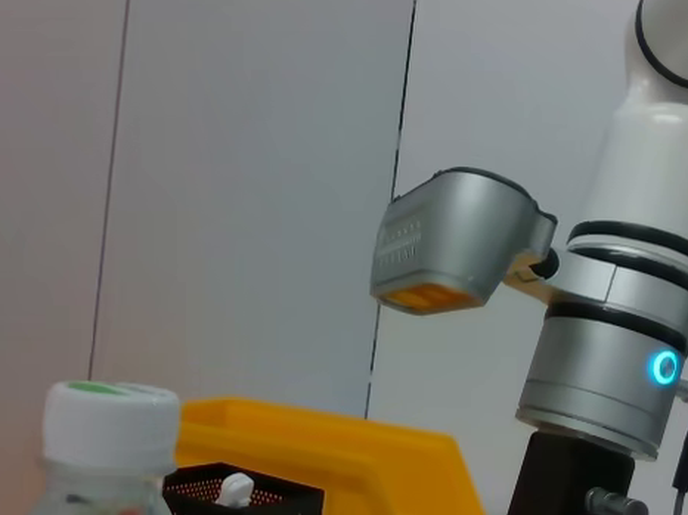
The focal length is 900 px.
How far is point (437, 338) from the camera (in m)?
0.938
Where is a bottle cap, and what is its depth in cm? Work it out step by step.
Position in the image: (102, 425)
Edge pixels: (45, 420), (177, 432)
Size in pixels = √((177 - 45)² + (432 - 420)²) = 133 px
Real size ≈ 3.2 cm
Distance = focal length · real size / size in pixels = 900 · 3.2 / 133 = 21.7 cm
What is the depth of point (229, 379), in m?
0.749
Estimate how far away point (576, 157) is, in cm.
88.4
